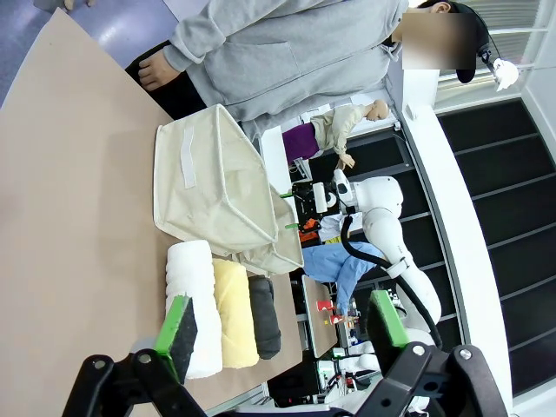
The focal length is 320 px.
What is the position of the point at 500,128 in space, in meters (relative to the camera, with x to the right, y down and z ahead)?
(3.052, -1.164, 3.436)

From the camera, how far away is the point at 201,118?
54.6cm

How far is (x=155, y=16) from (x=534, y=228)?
15.031 feet

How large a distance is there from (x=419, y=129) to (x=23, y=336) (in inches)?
171.14

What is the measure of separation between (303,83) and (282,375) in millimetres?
1761

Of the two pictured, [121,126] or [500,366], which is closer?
[121,126]

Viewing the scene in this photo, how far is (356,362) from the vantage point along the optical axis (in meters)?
1.92

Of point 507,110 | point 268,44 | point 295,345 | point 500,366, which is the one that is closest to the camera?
point 268,44

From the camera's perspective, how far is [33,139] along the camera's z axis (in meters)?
0.28

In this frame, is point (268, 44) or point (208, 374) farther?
point (268, 44)

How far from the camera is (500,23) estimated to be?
7.616 ft

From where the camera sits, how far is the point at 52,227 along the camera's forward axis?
0.971 ft

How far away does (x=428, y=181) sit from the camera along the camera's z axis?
11.913ft

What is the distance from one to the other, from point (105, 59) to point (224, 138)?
0.31 m

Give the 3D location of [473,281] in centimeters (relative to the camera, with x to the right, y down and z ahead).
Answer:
(229.5, 79.4, 315.0)

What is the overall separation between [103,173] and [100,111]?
0.336 ft

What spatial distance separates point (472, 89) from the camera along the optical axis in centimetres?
344.3

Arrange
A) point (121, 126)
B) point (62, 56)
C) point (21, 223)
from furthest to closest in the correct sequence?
point (121, 126) → point (62, 56) → point (21, 223)

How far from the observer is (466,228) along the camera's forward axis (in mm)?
3315

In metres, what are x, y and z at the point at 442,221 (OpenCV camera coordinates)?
(1.993, 0.093, 3.451)

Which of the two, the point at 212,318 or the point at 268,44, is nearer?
the point at 212,318

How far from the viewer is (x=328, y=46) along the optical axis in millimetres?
654

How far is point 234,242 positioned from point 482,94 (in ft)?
14.49
